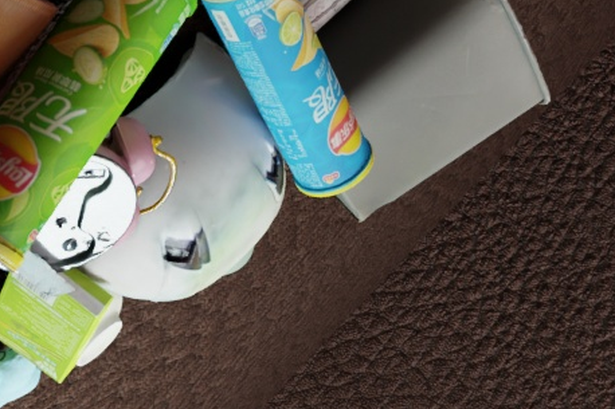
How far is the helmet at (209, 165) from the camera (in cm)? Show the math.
Edges: (204, 35), (124, 297)
Actual size ≈ 23.5 cm
Apparent size = √((204 − 124)² + (297 − 35)²) = 274 px
Focal length ≈ 1230 px
Depth = focal length × actual size ÷ apparent size = 1230 × 23.5 ÷ 274 = 105.5 cm
